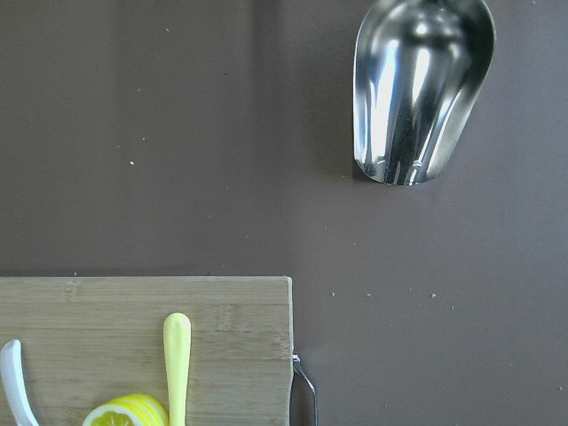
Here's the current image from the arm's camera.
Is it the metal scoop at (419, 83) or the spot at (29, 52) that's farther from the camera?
spot at (29, 52)
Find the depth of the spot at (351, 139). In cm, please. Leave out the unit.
34.1
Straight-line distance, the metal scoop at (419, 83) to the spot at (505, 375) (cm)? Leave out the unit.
24.2
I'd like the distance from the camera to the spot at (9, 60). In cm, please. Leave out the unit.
37.1
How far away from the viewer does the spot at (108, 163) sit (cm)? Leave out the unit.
36.2
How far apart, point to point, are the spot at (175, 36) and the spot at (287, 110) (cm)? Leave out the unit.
11.8
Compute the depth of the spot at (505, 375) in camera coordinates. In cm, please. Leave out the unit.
32.9
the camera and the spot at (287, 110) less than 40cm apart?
yes
